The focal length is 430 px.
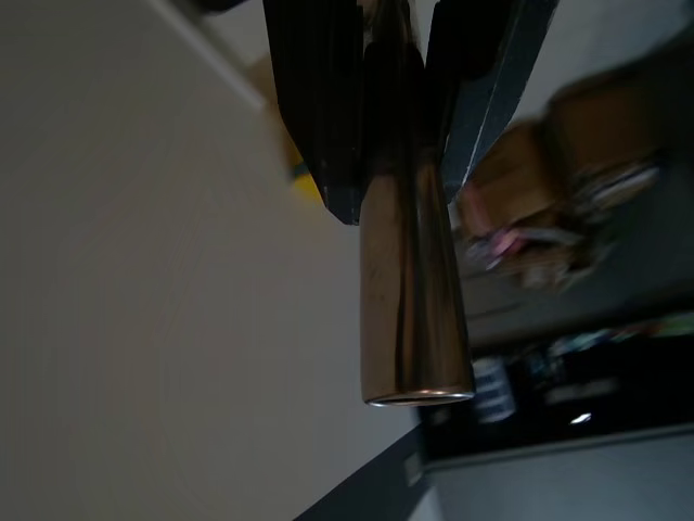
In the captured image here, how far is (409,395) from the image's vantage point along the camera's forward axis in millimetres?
64

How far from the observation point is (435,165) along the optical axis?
0.072 metres

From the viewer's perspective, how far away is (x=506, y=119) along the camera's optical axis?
6.9cm

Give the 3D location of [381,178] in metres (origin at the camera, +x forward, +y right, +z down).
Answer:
(0.071, 0.006, -0.015)

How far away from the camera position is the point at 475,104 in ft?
0.220

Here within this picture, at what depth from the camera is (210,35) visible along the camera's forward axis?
0.822 m

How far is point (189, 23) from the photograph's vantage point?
2.547 feet

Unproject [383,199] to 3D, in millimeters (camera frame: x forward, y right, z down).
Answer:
(70, 6, -11)

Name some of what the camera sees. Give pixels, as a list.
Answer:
- broom handle (407, 272)

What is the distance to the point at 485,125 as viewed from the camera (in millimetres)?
69

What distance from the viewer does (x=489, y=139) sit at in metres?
0.071
